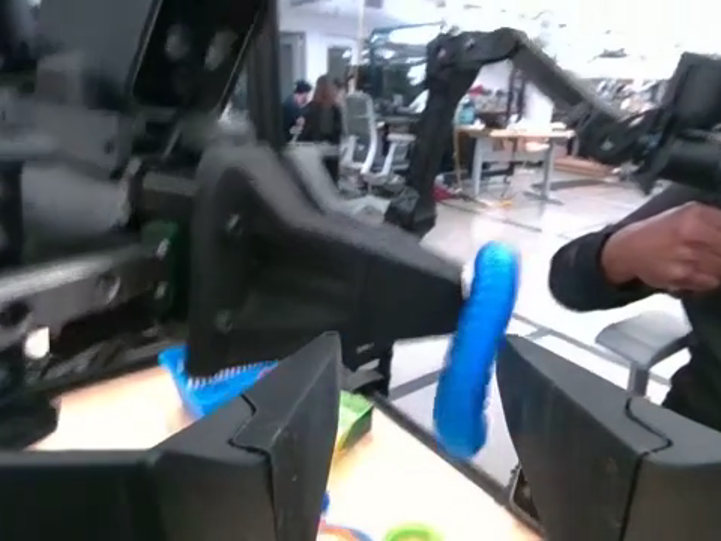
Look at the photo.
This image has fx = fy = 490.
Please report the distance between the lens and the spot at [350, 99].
440.8 centimeters
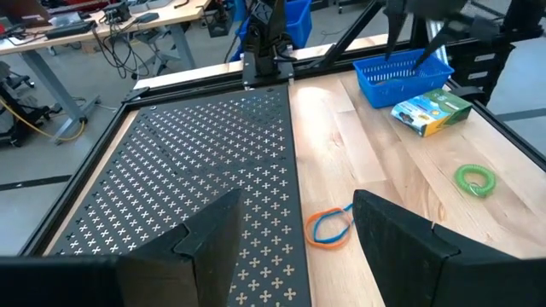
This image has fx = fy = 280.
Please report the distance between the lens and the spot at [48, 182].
192.9 centimeters
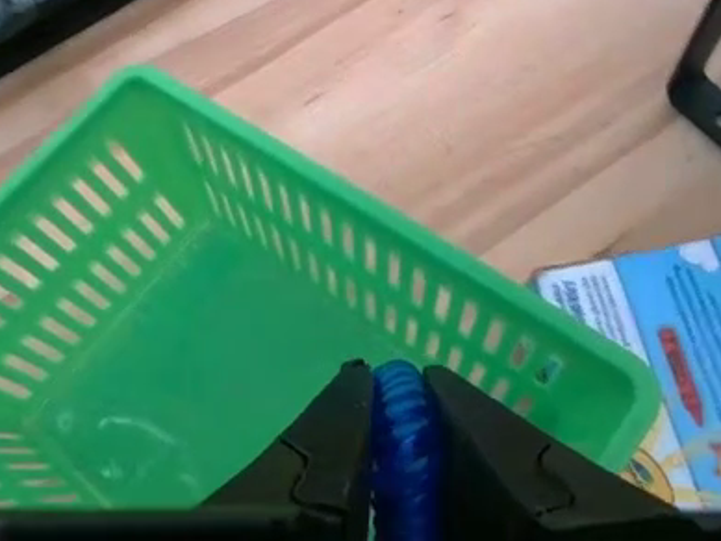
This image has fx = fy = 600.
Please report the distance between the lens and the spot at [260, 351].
18.1 centimeters
